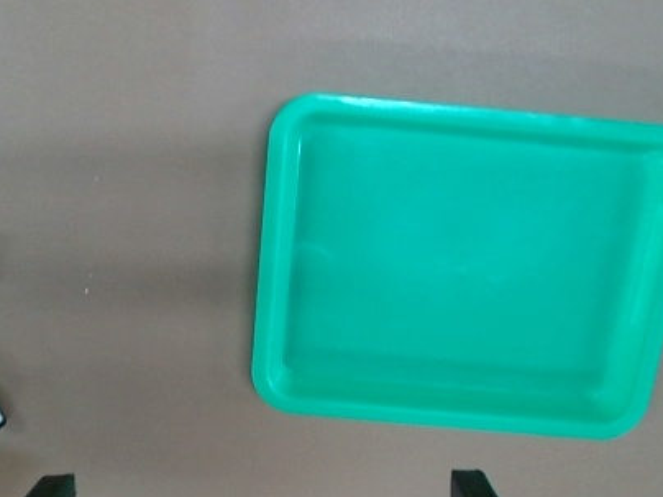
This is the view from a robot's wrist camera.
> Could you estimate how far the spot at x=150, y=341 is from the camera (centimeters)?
around 54.6 centimeters
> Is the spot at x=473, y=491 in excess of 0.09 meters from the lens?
yes
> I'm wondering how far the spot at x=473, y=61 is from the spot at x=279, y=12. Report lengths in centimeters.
around 15.4 centimeters
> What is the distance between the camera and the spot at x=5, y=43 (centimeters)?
around 48.4 centimeters
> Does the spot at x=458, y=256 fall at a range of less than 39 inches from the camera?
yes
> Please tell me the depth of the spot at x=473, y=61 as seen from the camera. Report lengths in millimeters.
around 495 millimeters
